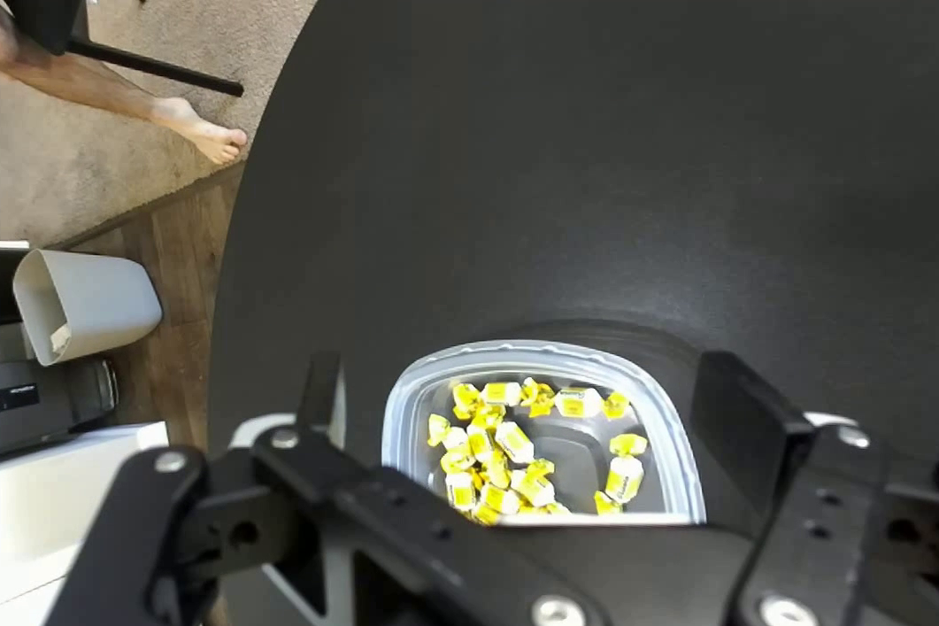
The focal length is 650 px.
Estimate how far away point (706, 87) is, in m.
0.335
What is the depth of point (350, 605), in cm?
10.0
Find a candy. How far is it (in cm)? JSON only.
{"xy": [517, 445], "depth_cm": 39.2}
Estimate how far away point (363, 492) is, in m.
0.093
